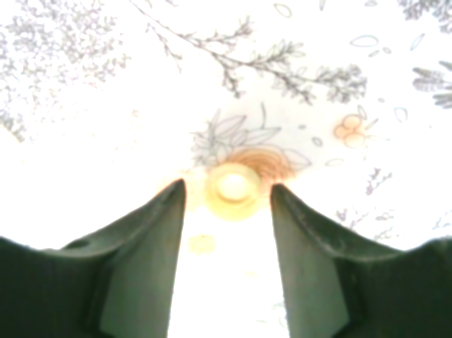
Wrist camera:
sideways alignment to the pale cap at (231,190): Right: 0.2 cm
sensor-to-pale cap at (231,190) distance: 15.5 cm
